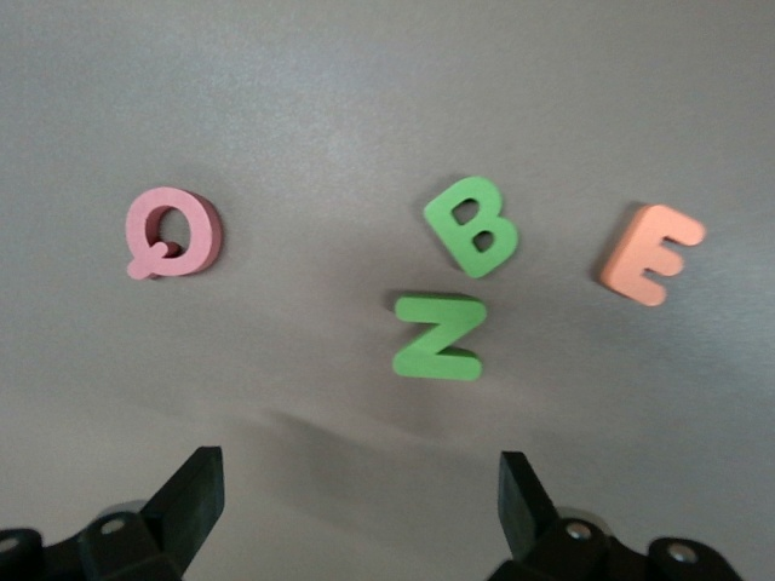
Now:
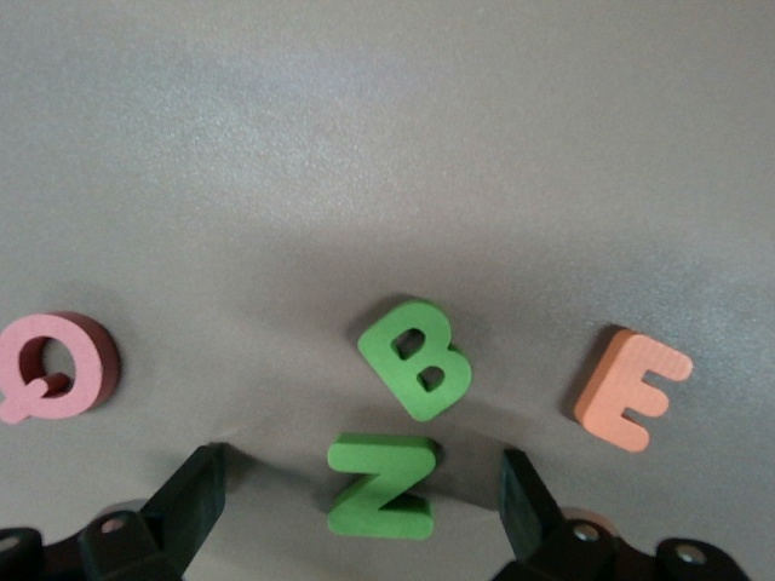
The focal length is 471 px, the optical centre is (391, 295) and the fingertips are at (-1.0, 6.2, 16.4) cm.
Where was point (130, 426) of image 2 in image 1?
[230, 287]
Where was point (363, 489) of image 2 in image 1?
[424, 335]
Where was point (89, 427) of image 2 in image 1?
[196, 287]
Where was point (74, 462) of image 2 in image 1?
[182, 319]
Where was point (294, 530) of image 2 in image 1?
[364, 374]
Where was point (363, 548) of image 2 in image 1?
[422, 388]
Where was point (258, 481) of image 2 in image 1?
[336, 331]
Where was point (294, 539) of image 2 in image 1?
[364, 381]
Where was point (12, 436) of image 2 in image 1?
[135, 294]
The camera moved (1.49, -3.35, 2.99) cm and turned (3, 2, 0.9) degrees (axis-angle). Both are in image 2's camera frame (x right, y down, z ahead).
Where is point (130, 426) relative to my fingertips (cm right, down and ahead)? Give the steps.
In image 1: (230, 287)
Lens distortion: small
Without the rotation = (230, 287) rotated by (-3, -2, -0.9) degrees = (211, 314)
Shift in y = 314 - 426 = -112 px
Pixels from centre = 314 - 295 = 19 px
Depth = (focal length * move down - pixels from centre * move ahead) / shift = (471 * (-3.35) - 19 * 2.99) / (-112) = (-1577.85 - 56.81) / (-112) = -1634.66 / (-112) = 14.6 cm
Right of the camera = (x - centre x) * depth / focal length = (130 - 391) * 14.6 / 471 = -8.1 cm
Down from the camera = (y - centre y) * depth / focal length = (426 - 295) * 14.6 / 471 = 4.1 cm
From the fingertips = (right, down, depth) - fingertips = (-8.1, 4.1, 14.6) - (-1.0, 6.2, 16.4) = (-7.1, -2.1, -1.8) cm
Is that point where the fingertips would close? no
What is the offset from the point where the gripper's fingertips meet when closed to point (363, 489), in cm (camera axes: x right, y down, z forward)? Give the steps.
In image 1: (424, 335)
Lens distortion: small
Without the rotation = (424, 335) rotated by (-3, -2, -0.9) degrees = (408, 359)
Shift in y = 359 - 489 = -130 px
Pixels from centre = 359 - 295 = 64 px
Depth = (focal length * move down - pixels from centre * move ahead) / shift = (471 * (-3.35) - 64 * 2.99) / (-130) = (-1577.85 - 191.36) / (-130) = -1769.21 / (-130) = 13.6 cm
Right of the camera = (x - centre x) * depth / focal length = (363 - 391) * 13.6 / 471 = -0.8 cm
Down from the camera = (y - centre y) * depth / focal length = (489 - 295) * 13.6 / 471 = 5.6 cm
From the fingertips = (right, down, depth) - fingertips = (-0.8, 5.6, 13.6) - (-1.0, 6.2, 16.4) = (0.2, -0.6, -2.8) cm
Is that point where the fingertips would close? maybe
